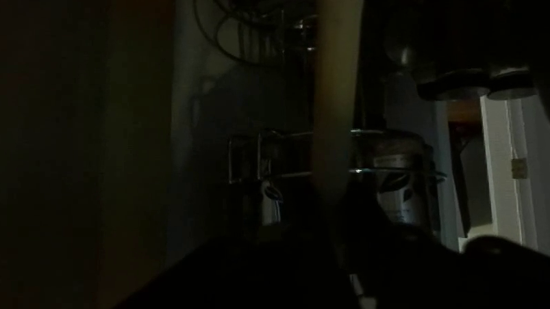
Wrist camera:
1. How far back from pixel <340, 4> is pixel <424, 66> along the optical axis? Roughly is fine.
13 inches
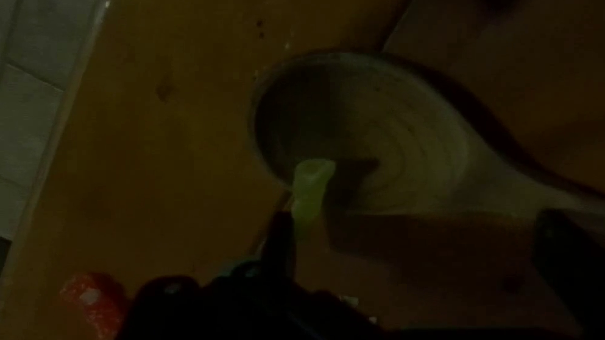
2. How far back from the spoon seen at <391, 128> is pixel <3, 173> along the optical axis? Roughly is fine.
41 inches
